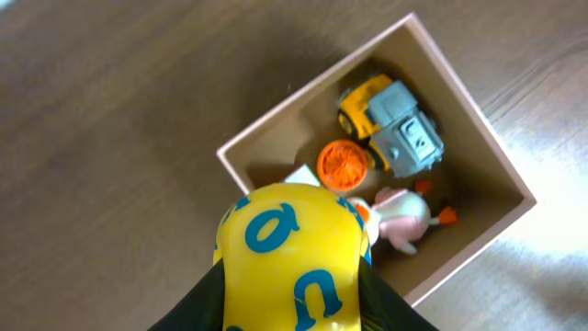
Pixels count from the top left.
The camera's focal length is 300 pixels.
From the image, the width of the orange disc is estimated at 0.05 m.
